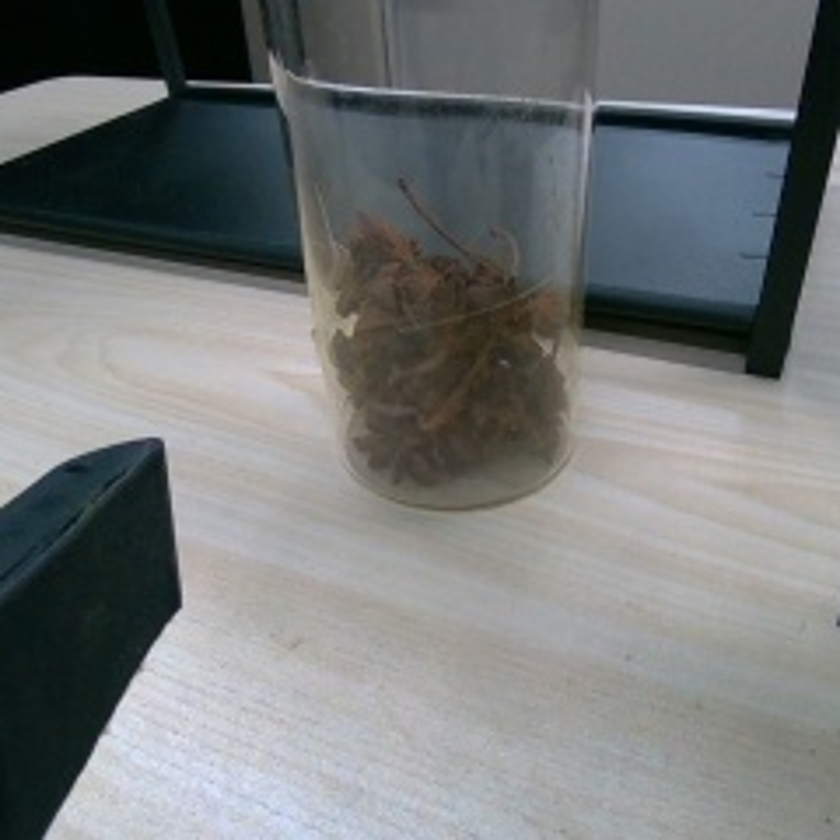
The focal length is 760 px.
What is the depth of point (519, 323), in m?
0.165
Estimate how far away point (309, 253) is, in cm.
16.7
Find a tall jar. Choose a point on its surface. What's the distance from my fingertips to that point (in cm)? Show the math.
Where the fingertips would meet: at (496, 464), depth ≈ 11.2 cm
Tall jar: at (435, 92), depth ≈ 13.5 cm
Ahead = object depth - fingertip depth = 13.5 - 11.2 = 2.3 cm
Right of the fingertips ≈ -0.9 cm
Down from the fingertips ≈ -6.5 cm
Distance = √(ahead² + right² + down²) = √(2.3² + (-0.9)² + (-6.5)²) = 7.0 cm
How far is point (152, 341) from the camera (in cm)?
26.1
